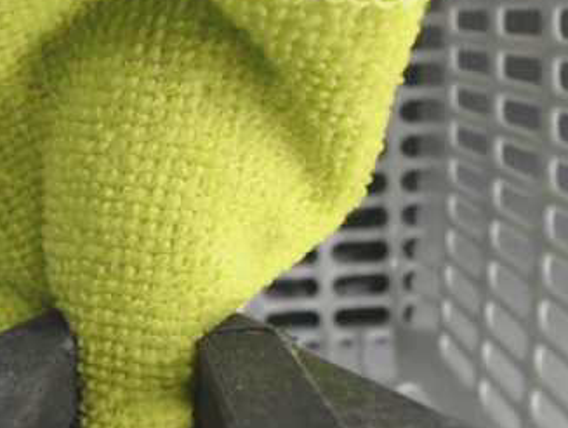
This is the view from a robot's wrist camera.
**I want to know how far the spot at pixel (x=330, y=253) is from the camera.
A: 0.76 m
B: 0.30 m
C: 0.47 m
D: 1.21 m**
C

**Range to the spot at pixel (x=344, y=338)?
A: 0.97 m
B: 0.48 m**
B

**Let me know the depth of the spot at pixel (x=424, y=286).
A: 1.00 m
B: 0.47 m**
B

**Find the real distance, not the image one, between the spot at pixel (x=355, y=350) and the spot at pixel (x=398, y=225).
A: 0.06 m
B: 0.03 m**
A

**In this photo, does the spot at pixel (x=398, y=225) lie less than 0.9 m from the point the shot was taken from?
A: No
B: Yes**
B

